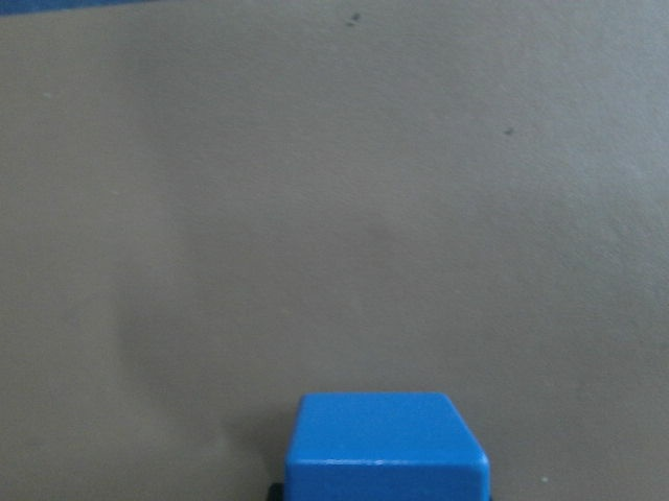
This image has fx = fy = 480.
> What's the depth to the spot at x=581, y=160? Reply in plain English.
About 174 mm from the camera.
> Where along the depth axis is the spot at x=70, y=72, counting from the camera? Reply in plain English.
It's roughly 174 mm from the lens.
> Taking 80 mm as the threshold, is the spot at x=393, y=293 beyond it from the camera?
Yes.
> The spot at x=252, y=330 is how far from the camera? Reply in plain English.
Its depth is about 176 mm.
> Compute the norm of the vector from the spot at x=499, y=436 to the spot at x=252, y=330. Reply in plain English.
98 mm
